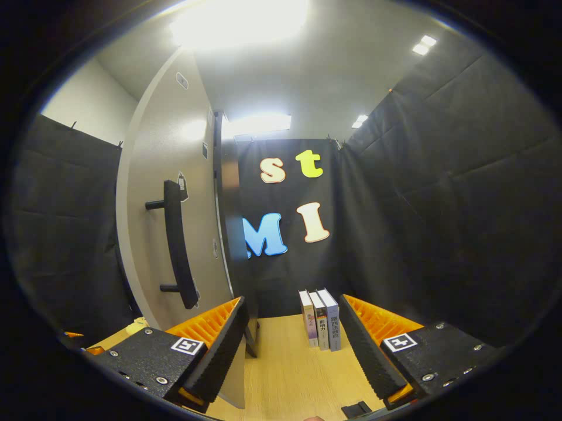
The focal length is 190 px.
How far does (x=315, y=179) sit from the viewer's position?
1324mm

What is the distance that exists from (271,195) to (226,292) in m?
0.925

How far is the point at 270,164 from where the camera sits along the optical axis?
1.345 meters

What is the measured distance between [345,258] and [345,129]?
2868 mm

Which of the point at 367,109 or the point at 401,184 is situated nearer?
the point at 401,184

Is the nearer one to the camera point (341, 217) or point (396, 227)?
point (396, 227)

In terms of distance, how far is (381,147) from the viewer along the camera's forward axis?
847 mm

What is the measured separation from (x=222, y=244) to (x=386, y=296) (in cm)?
92.9

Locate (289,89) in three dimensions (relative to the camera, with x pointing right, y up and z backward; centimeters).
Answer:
(8.7, 185.8, -203.4)

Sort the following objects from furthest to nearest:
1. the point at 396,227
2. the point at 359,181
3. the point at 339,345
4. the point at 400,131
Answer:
the point at 359,181, the point at 396,227, the point at 400,131, the point at 339,345

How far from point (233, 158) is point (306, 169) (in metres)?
0.759

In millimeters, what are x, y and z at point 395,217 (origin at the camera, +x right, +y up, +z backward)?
(573, -36, -811)

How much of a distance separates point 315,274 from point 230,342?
1082 mm

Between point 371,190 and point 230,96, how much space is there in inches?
93.02

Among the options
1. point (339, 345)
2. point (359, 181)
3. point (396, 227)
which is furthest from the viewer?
point (359, 181)

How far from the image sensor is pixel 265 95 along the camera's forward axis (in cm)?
213.2

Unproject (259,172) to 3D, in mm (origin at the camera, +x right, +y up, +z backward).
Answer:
(-160, 310, -1317)

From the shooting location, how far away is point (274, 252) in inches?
44.83

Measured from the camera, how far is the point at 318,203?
1254mm

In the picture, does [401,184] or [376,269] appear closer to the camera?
[401,184]

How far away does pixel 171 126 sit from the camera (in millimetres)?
214

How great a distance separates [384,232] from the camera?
0.911m

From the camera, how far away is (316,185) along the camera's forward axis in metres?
1.306
